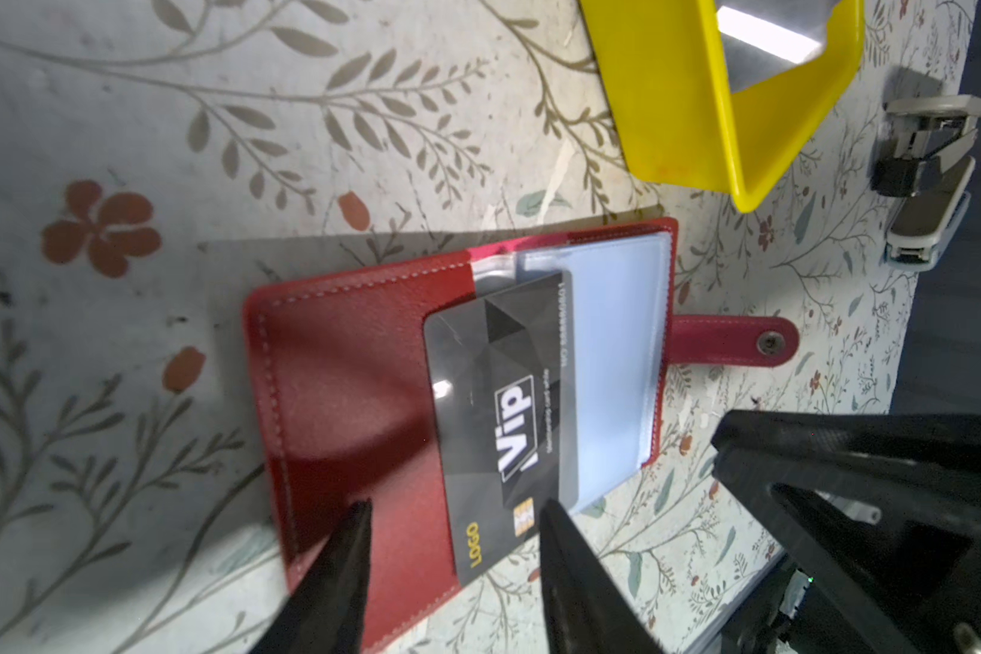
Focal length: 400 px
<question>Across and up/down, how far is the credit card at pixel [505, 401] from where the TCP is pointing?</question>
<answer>I'd say 1.5 cm to the right and 1.1 cm up.</answer>
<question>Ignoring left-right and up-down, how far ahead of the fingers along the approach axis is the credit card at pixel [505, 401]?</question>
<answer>Still 2.7 cm.</answer>
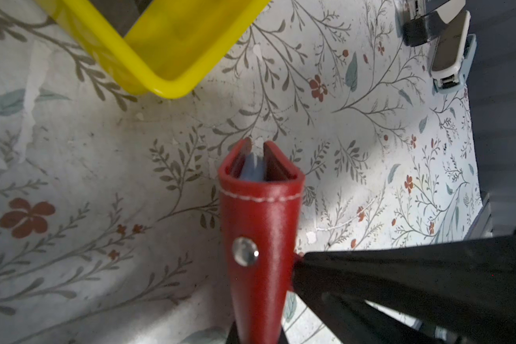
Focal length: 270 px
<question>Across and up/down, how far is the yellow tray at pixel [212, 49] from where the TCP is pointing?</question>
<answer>I'd say 1.5 cm to the left and 8.5 cm up.</answer>
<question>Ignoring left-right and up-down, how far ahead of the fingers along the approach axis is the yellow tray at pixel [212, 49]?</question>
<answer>Still 4.3 cm.</answer>
